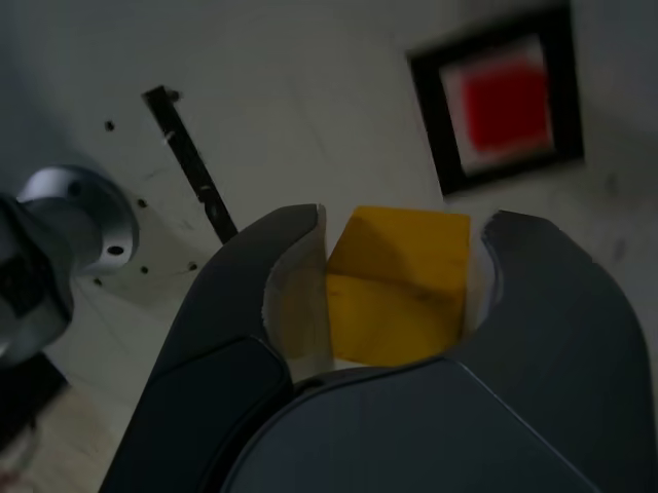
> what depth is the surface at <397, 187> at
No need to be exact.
12 inches
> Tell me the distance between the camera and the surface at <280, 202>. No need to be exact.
13 inches
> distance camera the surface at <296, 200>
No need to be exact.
13 inches
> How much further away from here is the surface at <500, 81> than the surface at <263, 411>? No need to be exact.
8 inches
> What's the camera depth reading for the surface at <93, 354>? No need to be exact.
18 inches
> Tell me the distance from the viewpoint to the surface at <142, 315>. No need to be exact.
16 inches
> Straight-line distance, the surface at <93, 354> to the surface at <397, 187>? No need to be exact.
15 inches
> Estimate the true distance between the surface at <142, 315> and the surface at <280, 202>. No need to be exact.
8 inches
